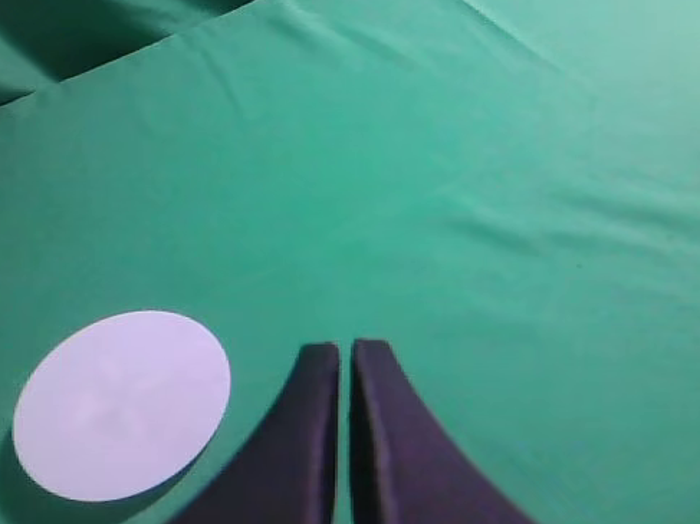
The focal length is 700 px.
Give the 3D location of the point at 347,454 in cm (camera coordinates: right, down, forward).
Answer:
(0.0, 2.9, 11.0)

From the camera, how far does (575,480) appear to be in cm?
32.2

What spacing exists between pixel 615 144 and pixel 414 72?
6.88 inches

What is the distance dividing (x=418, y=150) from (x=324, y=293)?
0.14 m

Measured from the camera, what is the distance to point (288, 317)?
0.42 metres

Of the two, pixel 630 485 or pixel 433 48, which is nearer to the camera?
pixel 630 485

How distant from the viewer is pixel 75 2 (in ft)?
2.17

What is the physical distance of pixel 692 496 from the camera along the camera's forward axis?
0.31m

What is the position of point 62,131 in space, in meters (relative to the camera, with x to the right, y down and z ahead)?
(-0.255, -0.116, 0.618)

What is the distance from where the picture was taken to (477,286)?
402 millimetres

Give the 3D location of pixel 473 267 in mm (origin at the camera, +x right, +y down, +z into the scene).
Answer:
(71, 3, 412)

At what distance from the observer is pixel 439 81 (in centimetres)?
54.2

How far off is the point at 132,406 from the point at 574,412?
9.05 inches

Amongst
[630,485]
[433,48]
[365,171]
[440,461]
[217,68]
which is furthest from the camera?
[217,68]

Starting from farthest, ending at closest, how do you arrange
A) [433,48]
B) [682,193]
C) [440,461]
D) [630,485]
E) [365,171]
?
[433,48] > [365,171] > [682,193] > [630,485] > [440,461]

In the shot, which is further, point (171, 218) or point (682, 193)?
point (171, 218)

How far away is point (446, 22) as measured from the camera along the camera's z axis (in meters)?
0.60

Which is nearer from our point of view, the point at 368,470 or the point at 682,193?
the point at 368,470

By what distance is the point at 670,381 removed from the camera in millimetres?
342

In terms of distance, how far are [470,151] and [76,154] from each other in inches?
13.04

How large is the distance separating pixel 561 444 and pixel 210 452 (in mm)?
172

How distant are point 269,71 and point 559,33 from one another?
243 millimetres

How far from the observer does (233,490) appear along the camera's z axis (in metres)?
0.08
